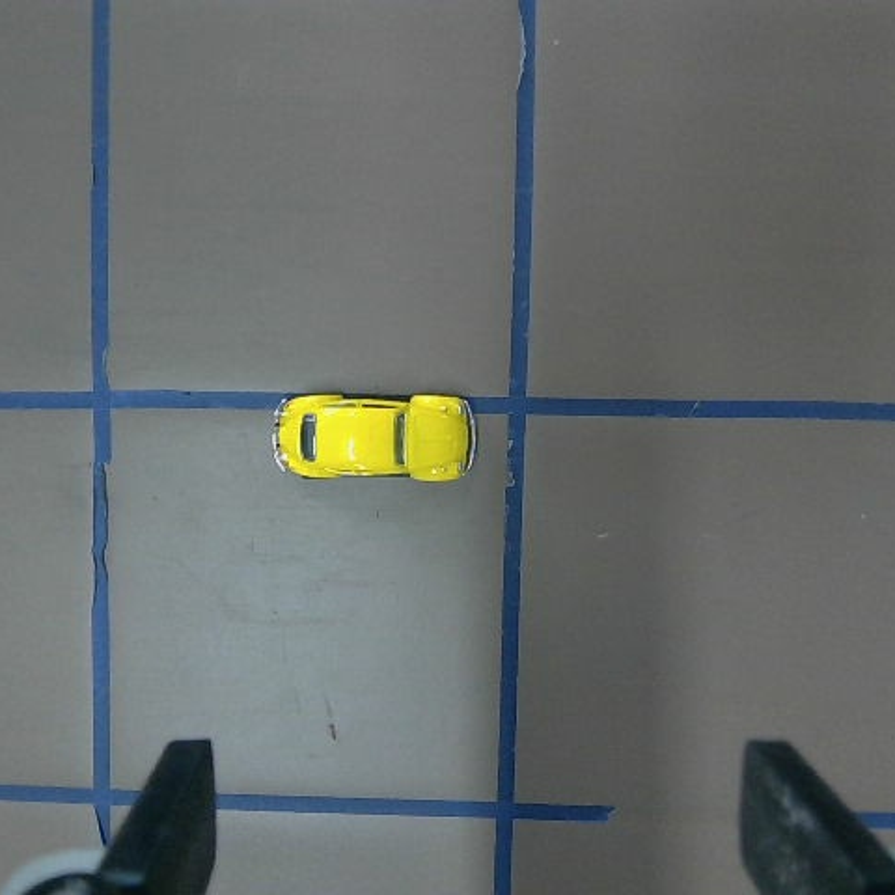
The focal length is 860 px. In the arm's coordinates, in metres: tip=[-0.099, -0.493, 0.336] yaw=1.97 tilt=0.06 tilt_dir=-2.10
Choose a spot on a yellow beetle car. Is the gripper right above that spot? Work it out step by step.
Yellow beetle car: pixel (330, 437)
Where the gripper would land: (447, 515)
Gap right in the picture ≈ -0.063 m
Gap up in the picture ≈ 0.047 m
Picture right, in the arm's axes = (cos(yaw), sin(yaw)) = (cos(1.97), sin(1.97)) = (-0.389, 0.921)
Picture up, in the arm's axes = (-sin(yaw), cos(yaw)) = (-0.921, -0.389)
Move = gap right × picture right + gap up × picture up = -0.063 × (-0.389, 0.921) + 0.047 × (-0.921, -0.389) = (-0.019, -0.076) m
Goal = tip + move = (-0.099, -0.493) + (-0.019, -0.076) = (-0.118, -0.569) m
Length of the move = √((-0.019)² + (-0.076)²) = 0.078 m
Lined up (within 0.02 m)? 0.078 ≥ 0.02, so no
